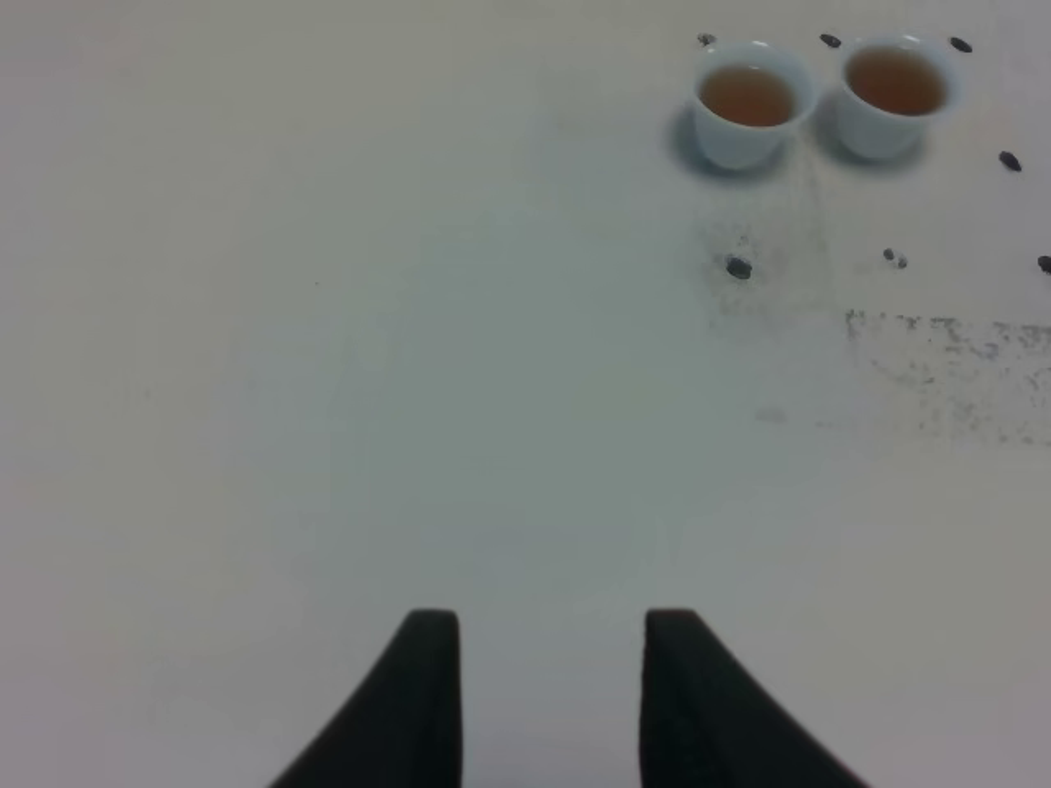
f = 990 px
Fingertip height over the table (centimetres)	22
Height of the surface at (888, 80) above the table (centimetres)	3
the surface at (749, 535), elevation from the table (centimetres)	0
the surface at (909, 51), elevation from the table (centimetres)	4
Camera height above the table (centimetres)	34
